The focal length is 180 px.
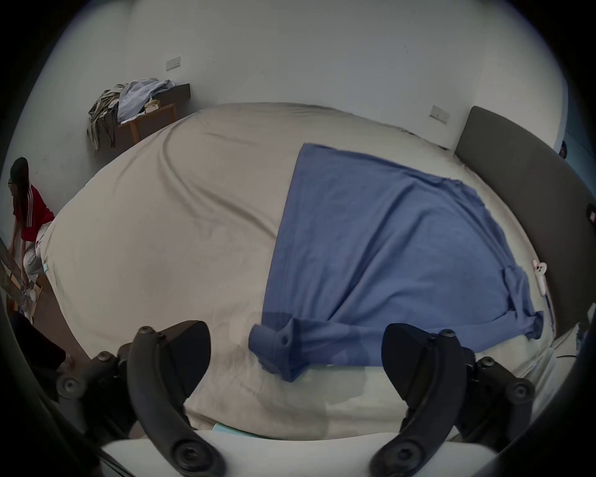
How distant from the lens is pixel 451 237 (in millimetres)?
258

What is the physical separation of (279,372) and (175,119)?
1.524 m

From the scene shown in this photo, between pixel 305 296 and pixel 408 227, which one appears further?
pixel 408 227

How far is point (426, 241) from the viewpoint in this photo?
0.244 m

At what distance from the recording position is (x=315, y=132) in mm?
545

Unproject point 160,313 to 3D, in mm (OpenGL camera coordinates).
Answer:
(-155, -83, -148)

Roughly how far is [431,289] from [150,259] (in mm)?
379

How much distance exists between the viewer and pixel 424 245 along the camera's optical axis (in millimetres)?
237

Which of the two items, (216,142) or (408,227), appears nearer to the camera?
(408,227)

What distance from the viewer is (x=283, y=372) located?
0.389 feet

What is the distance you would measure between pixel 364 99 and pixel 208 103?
3.974ft

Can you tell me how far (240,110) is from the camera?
81.6 centimetres

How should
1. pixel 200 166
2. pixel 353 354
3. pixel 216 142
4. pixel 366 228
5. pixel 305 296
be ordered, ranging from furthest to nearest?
1. pixel 216 142
2. pixel 200 166
3. pixel 366 228
4. pixel 305 296
5. pixel 353 354

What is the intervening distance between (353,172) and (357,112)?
1.036 m

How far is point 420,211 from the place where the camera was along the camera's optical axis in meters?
0.286

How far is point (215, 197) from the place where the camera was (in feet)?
0.859

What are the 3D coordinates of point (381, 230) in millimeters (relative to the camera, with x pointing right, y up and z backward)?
(122, 13, -243)

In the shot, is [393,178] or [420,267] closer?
[420,267]

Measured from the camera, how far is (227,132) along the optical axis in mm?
490

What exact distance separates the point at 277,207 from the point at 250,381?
8.71 inches

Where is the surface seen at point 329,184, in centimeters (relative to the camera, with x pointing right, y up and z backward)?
(5.8, 10.1, -31.3)

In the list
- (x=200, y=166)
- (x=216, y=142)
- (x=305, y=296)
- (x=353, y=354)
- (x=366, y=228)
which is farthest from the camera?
(x=216, y=142)

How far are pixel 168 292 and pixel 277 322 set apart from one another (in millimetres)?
131
